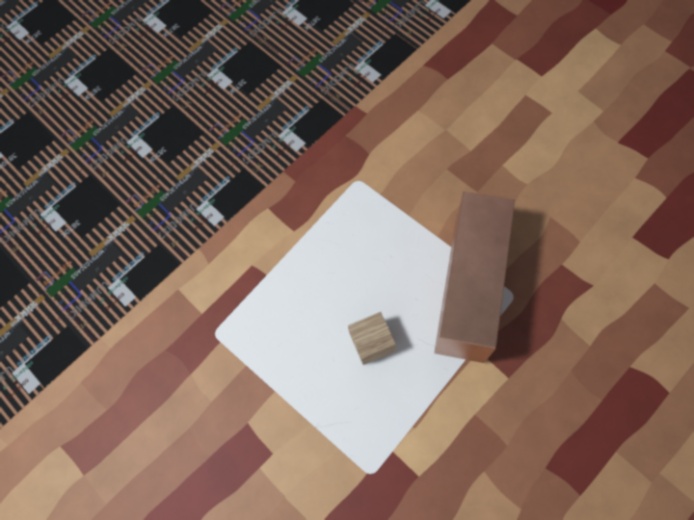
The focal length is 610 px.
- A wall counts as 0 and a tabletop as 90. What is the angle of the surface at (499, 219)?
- 90°
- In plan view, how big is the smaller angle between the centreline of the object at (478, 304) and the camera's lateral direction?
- 78°
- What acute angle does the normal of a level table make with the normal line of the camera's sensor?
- 21°
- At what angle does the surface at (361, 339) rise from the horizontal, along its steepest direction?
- 0°
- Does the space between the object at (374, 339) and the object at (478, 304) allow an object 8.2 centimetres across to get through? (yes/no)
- No
